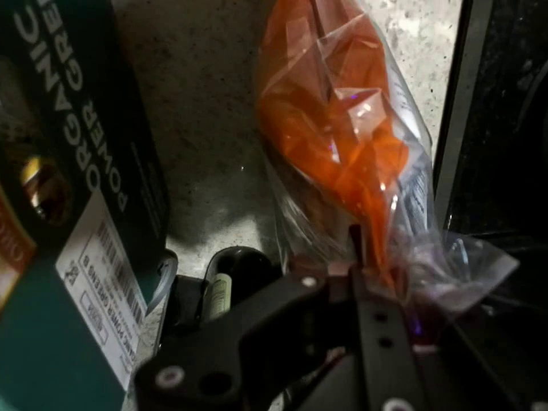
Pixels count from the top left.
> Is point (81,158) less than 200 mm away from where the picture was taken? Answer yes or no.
no
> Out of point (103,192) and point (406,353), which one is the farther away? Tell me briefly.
When point (103,192) and point (406,353) are compared by camera distance, the farther is point (103,192).
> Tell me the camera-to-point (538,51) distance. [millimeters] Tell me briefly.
Point (538,51) appears at a camera distance of 351 mm.
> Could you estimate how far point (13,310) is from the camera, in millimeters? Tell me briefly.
Point (13,310) is at a depth of 187 mm.
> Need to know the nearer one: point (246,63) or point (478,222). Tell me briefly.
Checking point (246,63) against point (478,222), the one with less depth is point (246,63).
